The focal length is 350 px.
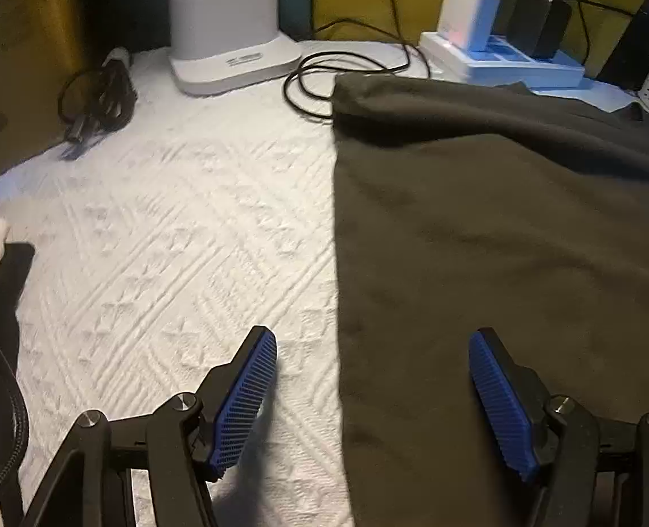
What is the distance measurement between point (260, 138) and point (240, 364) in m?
0.141

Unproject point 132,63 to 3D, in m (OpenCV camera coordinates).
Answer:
(-0.190, -0.181, 0.253)

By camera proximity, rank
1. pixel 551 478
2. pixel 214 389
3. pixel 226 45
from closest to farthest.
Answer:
pixel 551 478 → pixel 214 389 → pixel 226 45

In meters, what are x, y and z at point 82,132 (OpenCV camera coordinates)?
(-0.166, -0.082, 0.181)

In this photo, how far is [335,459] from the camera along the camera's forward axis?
10.8 centimetres

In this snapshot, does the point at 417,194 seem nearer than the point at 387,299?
No

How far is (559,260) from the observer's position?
0.437ft

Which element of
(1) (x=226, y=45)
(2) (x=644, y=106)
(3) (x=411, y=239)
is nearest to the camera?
(3) (x=411, y=239)

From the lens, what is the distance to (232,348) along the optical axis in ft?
0.423

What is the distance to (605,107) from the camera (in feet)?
0.839

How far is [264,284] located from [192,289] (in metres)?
0.032

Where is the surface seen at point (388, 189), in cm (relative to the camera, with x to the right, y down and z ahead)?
(3.1, -3.7, 16.7)

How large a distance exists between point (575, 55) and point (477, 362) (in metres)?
0.399

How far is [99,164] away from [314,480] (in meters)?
0.207

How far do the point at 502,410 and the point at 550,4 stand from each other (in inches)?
12.74

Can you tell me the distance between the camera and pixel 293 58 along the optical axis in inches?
9.23

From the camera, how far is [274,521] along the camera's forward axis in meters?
0.095

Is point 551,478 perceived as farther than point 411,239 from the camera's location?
No

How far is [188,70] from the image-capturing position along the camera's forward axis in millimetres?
222

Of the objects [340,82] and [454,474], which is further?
[340,82]

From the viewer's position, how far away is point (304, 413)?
117 mm

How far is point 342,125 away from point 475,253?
0.106 m

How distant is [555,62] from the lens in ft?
0.810
